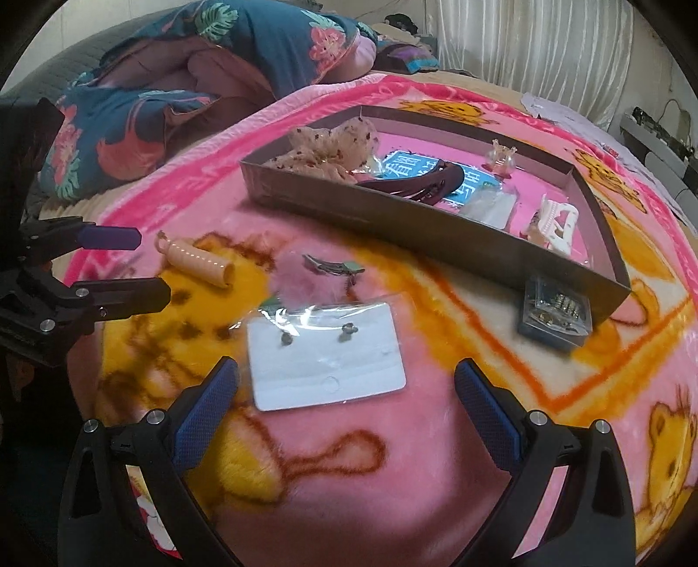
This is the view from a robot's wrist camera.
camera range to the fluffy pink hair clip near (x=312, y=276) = 11.3 cm
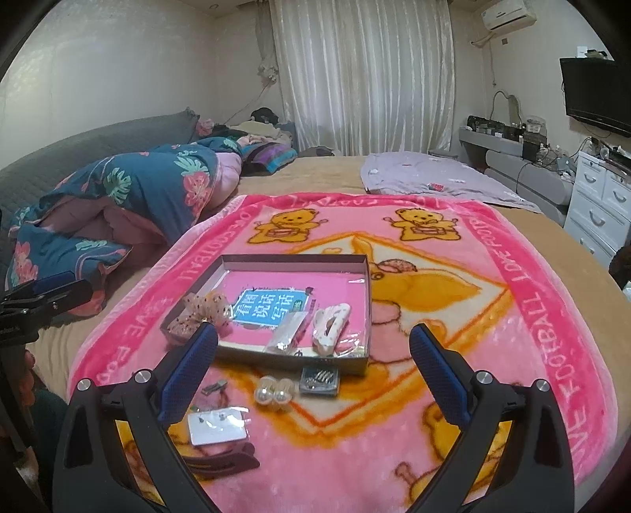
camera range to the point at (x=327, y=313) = 32.6 cm
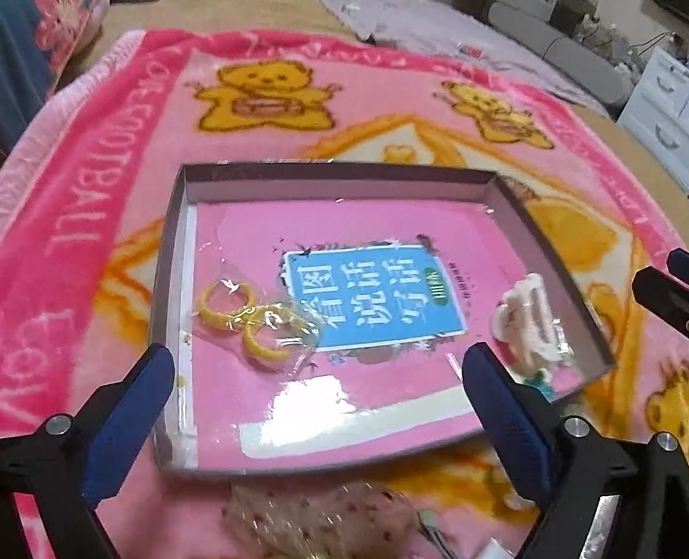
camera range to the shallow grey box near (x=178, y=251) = 24.4 cm
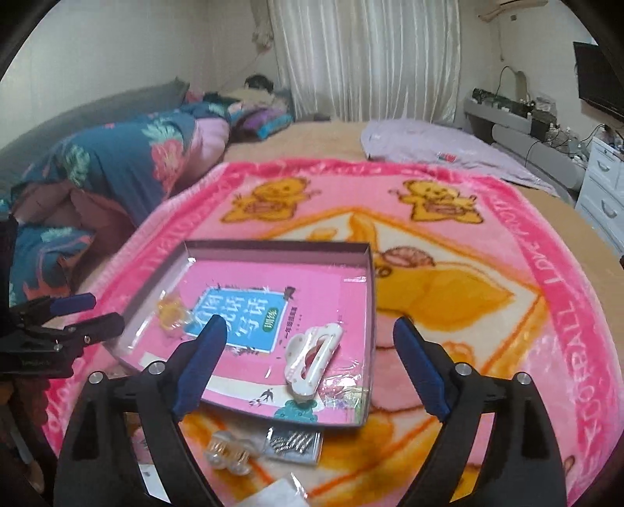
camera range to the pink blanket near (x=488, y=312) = 23.3 cm
